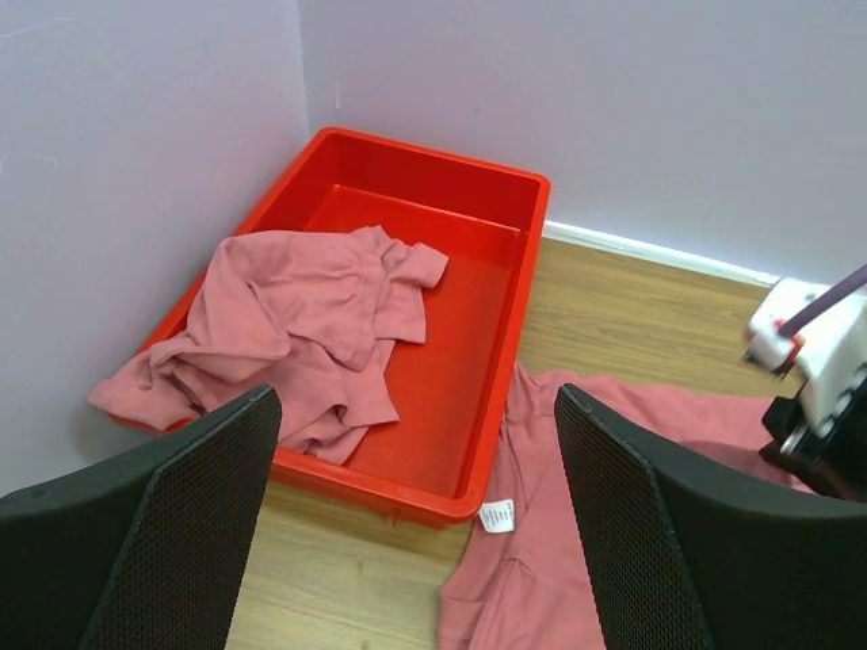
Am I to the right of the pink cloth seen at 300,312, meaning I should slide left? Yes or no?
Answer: yes
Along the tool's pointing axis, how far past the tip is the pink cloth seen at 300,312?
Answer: 9.4 in
